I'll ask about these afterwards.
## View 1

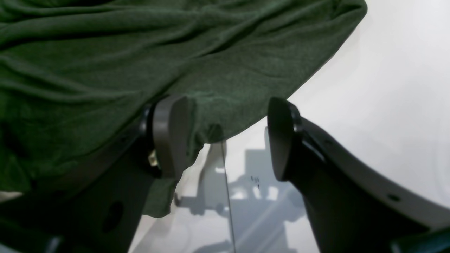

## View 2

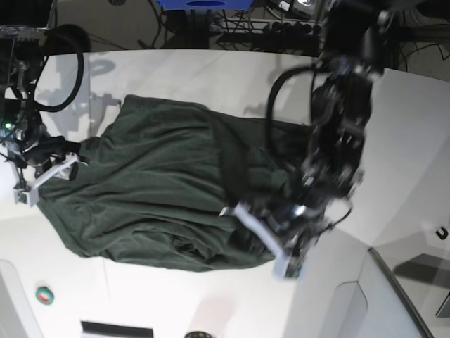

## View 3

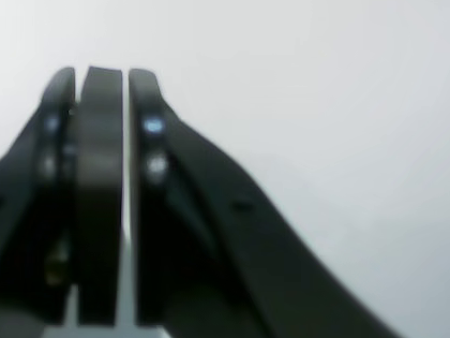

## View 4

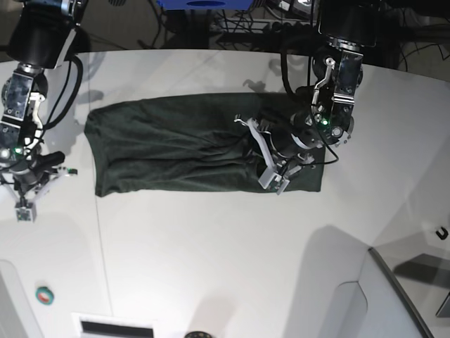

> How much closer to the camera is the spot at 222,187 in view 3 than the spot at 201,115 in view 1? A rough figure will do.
121 mm
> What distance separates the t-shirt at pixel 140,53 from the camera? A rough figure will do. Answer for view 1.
220 mm
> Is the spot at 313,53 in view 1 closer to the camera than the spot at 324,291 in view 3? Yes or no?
no
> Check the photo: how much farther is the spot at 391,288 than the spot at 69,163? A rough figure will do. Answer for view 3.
153 mm
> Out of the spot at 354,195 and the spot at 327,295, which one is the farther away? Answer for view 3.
the spot at 354,195
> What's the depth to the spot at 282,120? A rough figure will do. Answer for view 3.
225 mm
